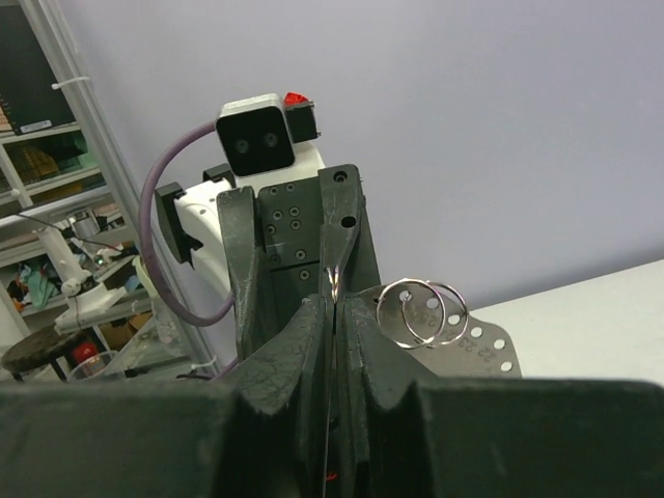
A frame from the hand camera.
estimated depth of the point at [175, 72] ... 67 cm
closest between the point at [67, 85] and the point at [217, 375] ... the point at [67, 85]
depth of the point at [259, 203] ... 27 cm
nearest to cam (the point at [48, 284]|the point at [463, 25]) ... the point at [463, 25]
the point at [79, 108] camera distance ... 68 cm
